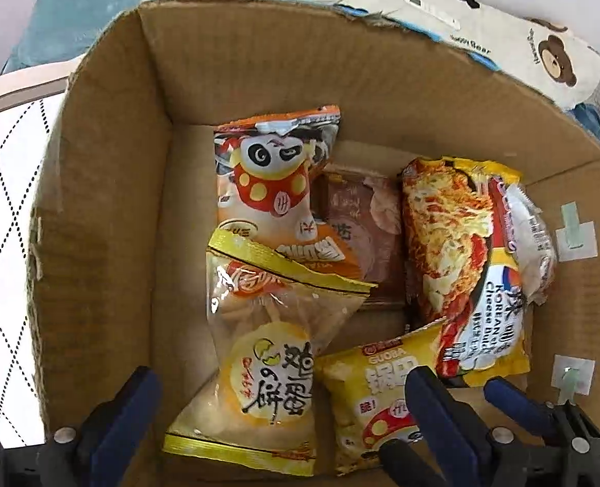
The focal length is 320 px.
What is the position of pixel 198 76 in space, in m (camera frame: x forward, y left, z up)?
(0.137, 0.049, 0.084)

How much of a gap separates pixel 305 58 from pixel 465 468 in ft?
0.54

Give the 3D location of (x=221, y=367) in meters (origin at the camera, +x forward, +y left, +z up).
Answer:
(0.134, 0.036, -0.056)

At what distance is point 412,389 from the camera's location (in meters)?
0.10

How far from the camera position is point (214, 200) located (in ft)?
0.58

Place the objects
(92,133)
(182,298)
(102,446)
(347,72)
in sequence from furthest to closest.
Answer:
1. (182,298)
2. (347,72)
3. (92,133)
4. (102,446)

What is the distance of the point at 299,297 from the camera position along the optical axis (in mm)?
146

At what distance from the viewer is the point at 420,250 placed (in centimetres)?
18.0

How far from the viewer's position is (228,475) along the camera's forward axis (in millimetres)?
152

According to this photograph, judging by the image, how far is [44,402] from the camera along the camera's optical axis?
0.207 ft

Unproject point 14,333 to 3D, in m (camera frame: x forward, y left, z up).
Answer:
(0.150, 0.201, -0.057)

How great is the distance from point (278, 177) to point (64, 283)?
10.6cm

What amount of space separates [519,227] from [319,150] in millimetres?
151

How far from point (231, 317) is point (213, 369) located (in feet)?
0.15

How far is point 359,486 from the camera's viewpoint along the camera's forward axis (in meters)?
0.15

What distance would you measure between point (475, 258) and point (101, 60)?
0.21m

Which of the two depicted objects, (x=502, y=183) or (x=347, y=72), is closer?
(x=347, y=72)

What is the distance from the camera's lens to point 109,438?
0.201 ft

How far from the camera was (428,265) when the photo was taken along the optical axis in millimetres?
176

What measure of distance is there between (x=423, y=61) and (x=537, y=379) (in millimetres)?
265

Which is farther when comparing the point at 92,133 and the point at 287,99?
the point at 287,99

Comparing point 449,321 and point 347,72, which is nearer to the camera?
point 347,72

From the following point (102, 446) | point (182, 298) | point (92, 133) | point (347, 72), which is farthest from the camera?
point (182, 298)
